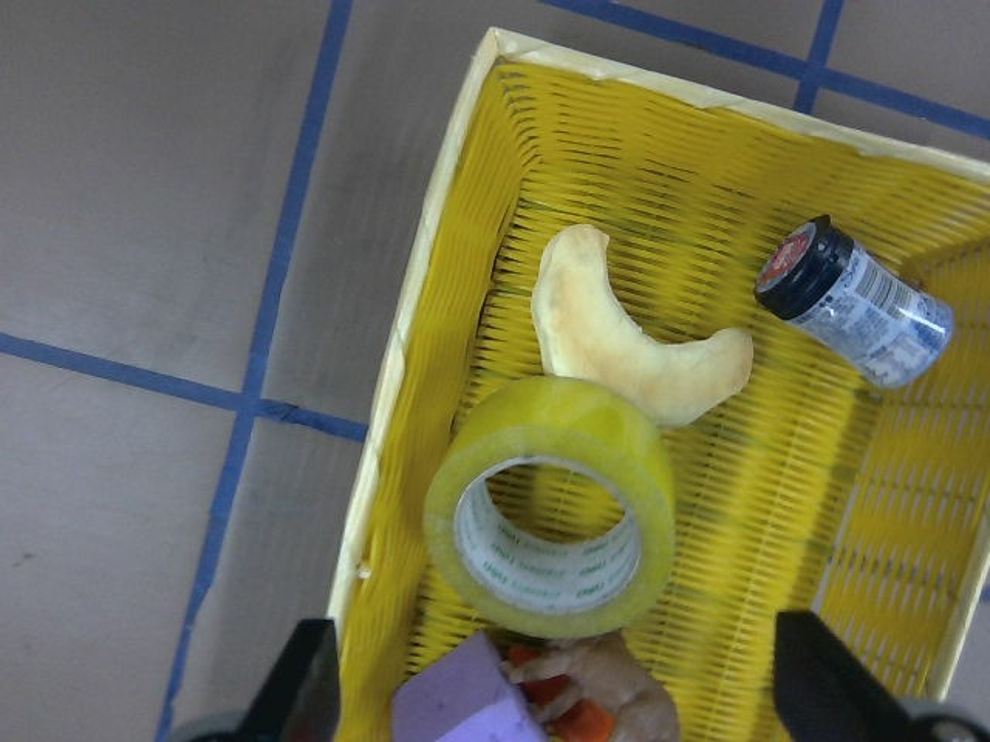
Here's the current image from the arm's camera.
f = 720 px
Question: I need to line up with the wicker basket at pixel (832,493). How far sideways, in cm?
Answer: Right 16.5 centimetres

Question: what depth is the tape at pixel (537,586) at
Use cm.
Answer: Approx. 34.1 centimetres

Question: If the gripper moves 11 centimetres in the direction it points, is it still short of the wicker basket, or not? Write 1 for yes and 0 for no.
Answer: 1

